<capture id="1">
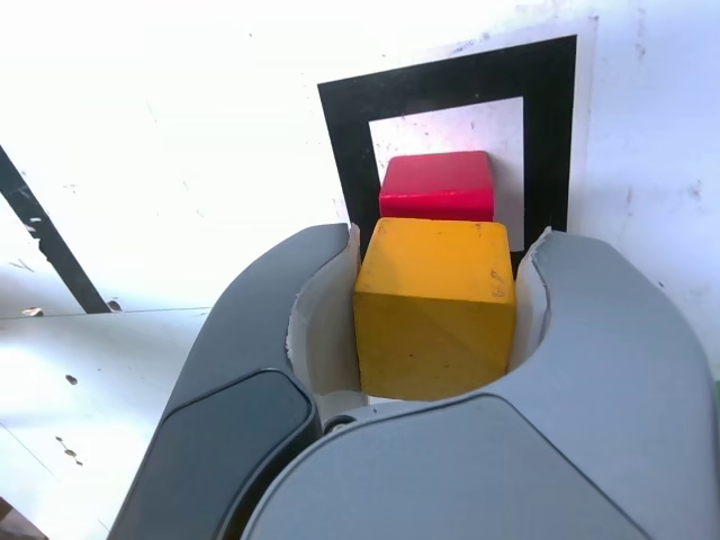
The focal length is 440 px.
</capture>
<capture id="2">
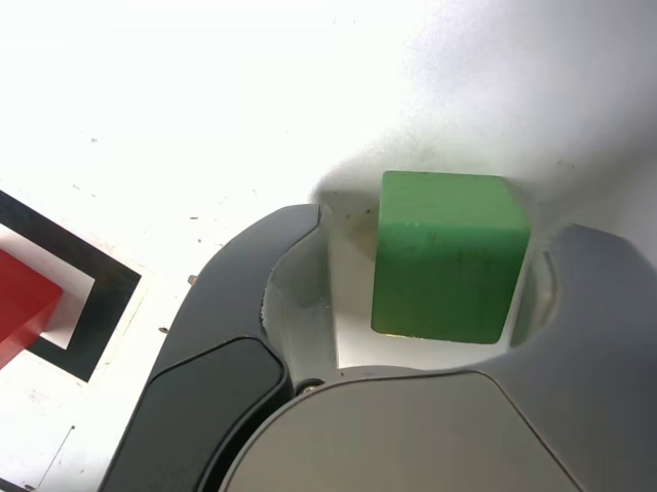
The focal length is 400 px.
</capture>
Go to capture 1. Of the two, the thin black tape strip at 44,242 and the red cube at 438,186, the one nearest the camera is the red cube.
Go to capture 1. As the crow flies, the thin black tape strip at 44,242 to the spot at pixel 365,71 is 213mm.
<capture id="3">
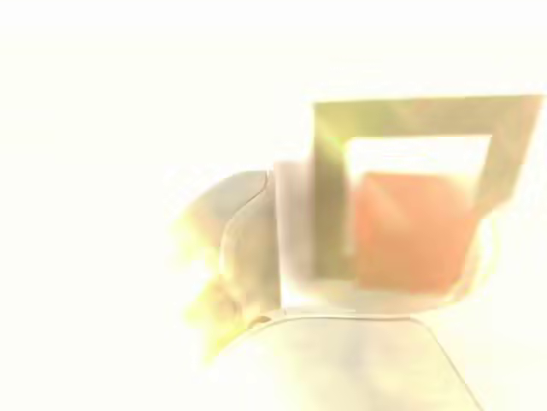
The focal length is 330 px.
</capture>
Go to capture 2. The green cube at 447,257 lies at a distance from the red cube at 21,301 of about 186mm.
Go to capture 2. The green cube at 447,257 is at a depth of 105mm.
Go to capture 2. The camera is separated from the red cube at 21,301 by 179mm.
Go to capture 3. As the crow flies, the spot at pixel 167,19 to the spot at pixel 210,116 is 46mm.
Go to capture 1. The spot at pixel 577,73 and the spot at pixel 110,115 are 201mm apart.
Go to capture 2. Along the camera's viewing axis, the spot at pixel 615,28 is 110mm out.
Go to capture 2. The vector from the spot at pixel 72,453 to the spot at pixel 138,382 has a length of 110mm.
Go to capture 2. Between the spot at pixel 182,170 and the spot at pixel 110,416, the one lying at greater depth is the spot at pixel 110,416.
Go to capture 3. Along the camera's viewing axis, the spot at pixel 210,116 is 166mm out.
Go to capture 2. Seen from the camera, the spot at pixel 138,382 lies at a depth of 222mm.
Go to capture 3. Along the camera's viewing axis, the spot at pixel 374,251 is 184mm out.
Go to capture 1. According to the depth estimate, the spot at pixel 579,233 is 196mm from the camera.
